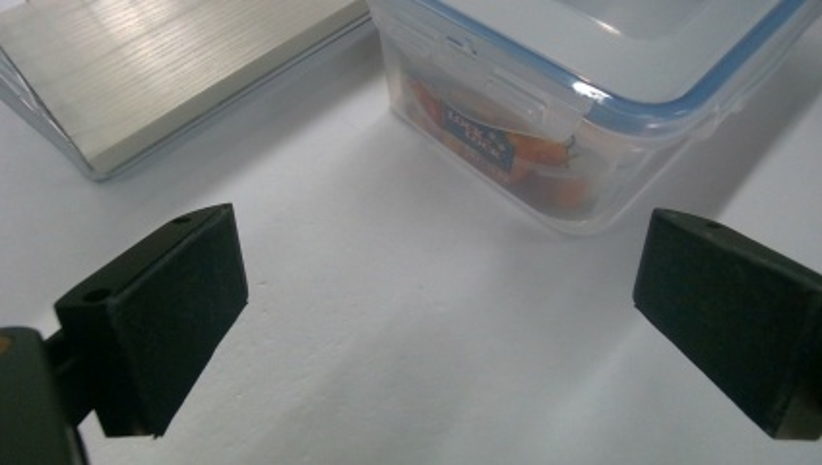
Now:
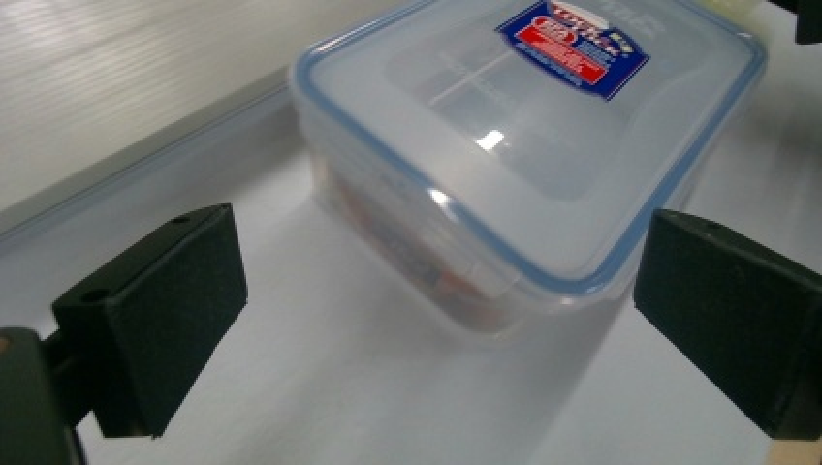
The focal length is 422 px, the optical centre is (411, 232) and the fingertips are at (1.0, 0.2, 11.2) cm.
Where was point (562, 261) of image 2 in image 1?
[646, 92]
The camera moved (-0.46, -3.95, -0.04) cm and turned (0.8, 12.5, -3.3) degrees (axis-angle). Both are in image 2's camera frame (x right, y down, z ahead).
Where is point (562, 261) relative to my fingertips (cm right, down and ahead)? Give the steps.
Match in image 1: (646, 92)
Lens distortion: small
With the camera's turn undone = (646, 92) rotated by (-0.8, -12.5, 3.3) degrees = (543, 121)
Disparity in y = 121 - 261 = -140 px
Pixels from centre = 121 - 232 = -111 px
Depth = (focal length × move down - pixels from centre × move ahead) / disparity = (422 × (-3.95) - (-111) × (-0.04)) / (-140) = (-1666.9 - 4.44) / (-140) = -1671.34 / (-140) = 11.9 cm
Right of the camera = (x - centre x) × depth / focal length = (562 - 411) × 11.9 / 422 = 4.3 cm
Down from the camera = (y - centre y) × depth / focal length = (261 - 232) × 11.9 / 422 = 0.8 cm
Offset = (right, down, depth) - fingertips = (4.3, 0.8, 11.9) - (1.0, 0.2, 11.2) = (3.3, 0.6, 0.7) cm
Between the fingers? maybe
